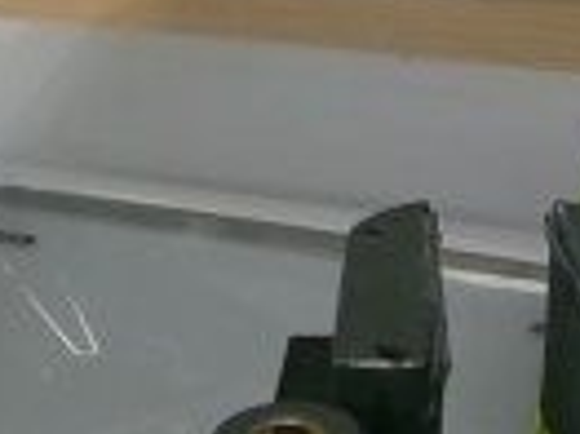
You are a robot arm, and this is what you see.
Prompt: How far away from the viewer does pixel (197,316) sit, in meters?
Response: 0.252 m

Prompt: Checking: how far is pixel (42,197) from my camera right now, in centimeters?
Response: 29.8 cm

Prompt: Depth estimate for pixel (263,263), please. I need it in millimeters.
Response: 259 mm

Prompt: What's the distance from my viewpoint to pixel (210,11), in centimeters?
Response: 23.0 cm

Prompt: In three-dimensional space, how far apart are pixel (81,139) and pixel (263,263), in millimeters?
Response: 71 mm

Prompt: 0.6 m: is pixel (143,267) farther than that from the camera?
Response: nope

